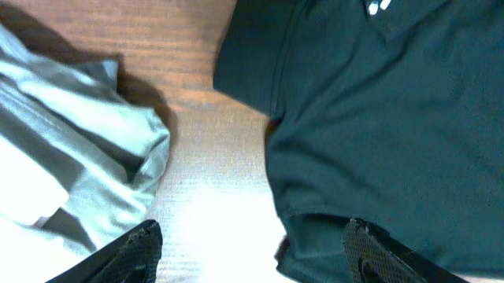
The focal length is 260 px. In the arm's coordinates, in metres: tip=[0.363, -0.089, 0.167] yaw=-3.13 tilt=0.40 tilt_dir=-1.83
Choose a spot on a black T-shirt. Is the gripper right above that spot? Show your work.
Black T-shirt: pixel (376, 85)
Spot straight below the gripper: (233, 161)
Error right in the image ~ 0.151 m
Error up in the image ~ 0.084 m
Image right, in the arm's axes = (cos(yaw), sin(yaw)) = (cos(-3.13), sin(-3.13)) = (-1.000, -0.012)
Image up, in the arm's axes = (-sin(yaw), cos(yaw)) = (0.012, -1.000)
Move = error right * image right + error up * image up = 0.151 * (-1.000, -0.012) + 0.084 * (0.012, -1.000) = (-0.150, -0.086) m
Target = tip + move = (0.363, -0.089) + (-0.150, -0.086) = (0.213, -0.175) m
Distance to move = sqrt((-0.150)**2 + (-0.086)**2) = 0.173 m
Lined up (within 0.02 m)? 0.173 >= 0.02, so no
